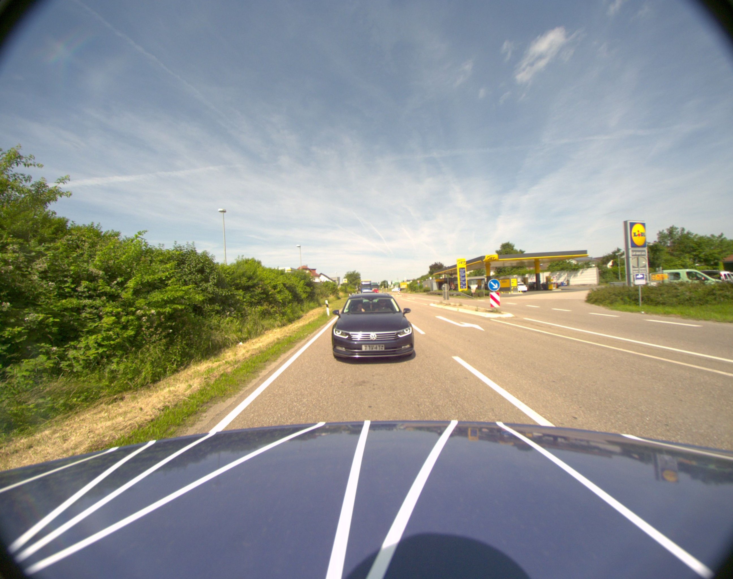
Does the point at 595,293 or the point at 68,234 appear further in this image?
the point at 595,293

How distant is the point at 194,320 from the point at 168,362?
2.38m

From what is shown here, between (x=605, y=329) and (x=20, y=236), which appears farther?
(x=605, y=329)

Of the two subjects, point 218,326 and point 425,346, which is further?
point 218,326

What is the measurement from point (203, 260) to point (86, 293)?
5.45 metres

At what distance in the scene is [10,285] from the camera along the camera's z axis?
507 cm

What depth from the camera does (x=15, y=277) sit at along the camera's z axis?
543 cm

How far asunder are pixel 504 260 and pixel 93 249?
44.1 m

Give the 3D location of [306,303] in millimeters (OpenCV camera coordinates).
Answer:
(-5212, 977, 22007)

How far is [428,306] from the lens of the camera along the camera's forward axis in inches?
861

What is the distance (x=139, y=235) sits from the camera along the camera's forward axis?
6.89 m

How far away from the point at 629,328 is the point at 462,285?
3320 centimetres

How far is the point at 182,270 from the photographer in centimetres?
992

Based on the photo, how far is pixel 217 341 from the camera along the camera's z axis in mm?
8754

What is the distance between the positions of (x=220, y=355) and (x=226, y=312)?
3000mm

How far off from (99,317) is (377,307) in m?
7.01

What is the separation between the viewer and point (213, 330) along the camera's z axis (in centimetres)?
980

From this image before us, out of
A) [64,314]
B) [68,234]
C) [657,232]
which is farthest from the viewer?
[657,232]

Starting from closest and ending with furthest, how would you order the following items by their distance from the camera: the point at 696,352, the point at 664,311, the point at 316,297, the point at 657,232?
the point at 696,352
the point at 664,311
the point at 316,297
the point at 657,232

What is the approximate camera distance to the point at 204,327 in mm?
9807

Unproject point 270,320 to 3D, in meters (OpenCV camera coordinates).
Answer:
(-5.57, 1.59, 14.74)

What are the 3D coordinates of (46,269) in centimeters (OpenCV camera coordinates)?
(-729, -52, 584)

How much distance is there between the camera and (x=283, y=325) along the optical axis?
14.9 meters
